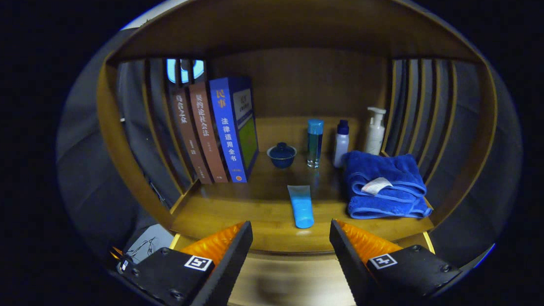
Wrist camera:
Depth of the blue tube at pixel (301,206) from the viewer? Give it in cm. 26.3
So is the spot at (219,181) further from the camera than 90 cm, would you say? No.
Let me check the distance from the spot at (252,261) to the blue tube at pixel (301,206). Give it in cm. 13.7
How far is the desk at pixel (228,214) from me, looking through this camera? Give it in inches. 11.1
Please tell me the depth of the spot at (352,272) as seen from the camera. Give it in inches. 2.3
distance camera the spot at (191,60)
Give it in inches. 11.7
